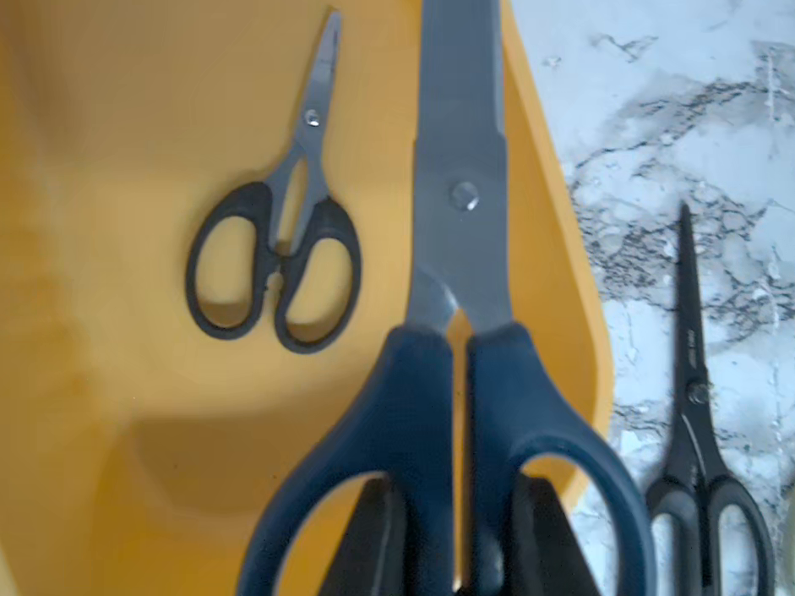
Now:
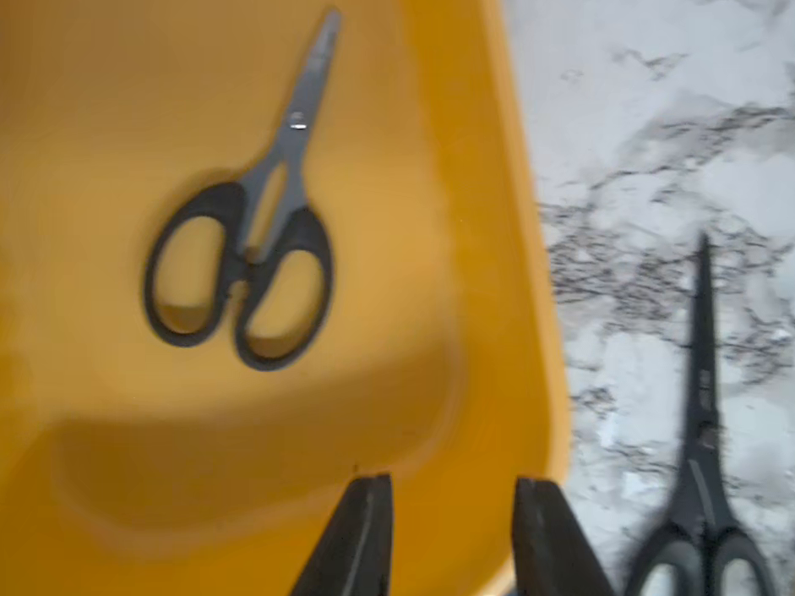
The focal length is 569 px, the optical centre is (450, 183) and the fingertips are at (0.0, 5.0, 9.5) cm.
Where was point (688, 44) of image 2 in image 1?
[658, 27]
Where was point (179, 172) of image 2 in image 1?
[207, 178]
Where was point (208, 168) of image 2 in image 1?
[233, 171]
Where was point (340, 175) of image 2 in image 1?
[354, 166]
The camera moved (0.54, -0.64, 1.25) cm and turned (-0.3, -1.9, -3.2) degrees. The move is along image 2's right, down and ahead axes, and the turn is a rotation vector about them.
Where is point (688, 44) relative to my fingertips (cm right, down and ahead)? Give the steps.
In image 1: (658, 27)
Lens distortion: small, but non-square pixels can throw off triangulation
Depth: about 24.2 cm
Right of the camera: about 10.1 cm
Down from the camera: about -5.5 cm
Offset = (right, down, depth) - fingertips = (10.1, -5.5, 24.2) - (0.0, 5.0, 9.5) = (10.1, -10.5, 14.7) cm
Would closing now pinch that exact spot? no
